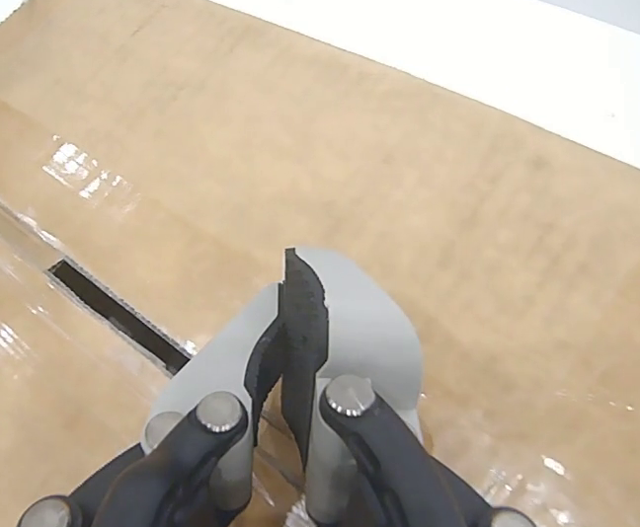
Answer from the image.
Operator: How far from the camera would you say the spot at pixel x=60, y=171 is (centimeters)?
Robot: 15.7 centimeters
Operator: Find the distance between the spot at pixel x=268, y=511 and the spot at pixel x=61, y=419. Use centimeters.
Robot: 5.8 centimeters
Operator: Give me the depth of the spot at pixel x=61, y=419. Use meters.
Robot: 0.116 meters
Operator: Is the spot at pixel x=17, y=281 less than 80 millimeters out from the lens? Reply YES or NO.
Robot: NO
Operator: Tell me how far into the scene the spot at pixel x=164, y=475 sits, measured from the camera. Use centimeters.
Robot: 7.1 centimeters
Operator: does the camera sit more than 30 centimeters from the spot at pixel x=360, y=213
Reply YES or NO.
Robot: NO
